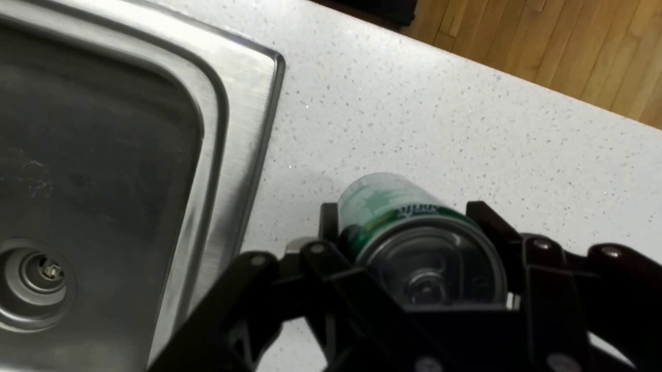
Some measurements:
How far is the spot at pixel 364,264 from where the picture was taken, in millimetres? Approx. 132 mm.
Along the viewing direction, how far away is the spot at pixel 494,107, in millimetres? Approx. 326 mm.
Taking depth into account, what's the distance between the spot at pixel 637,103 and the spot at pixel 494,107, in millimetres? Approx. 1265 mm.
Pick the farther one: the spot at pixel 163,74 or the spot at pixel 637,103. The spot at pixel 637,103.
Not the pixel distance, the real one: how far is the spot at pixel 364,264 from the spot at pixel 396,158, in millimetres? Approx. 204 mm.
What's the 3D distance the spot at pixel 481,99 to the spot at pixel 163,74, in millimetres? Approx. 260 mm.
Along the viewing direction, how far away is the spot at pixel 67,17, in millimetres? Approx. 280 mm.
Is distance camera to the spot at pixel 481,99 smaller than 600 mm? Yep.
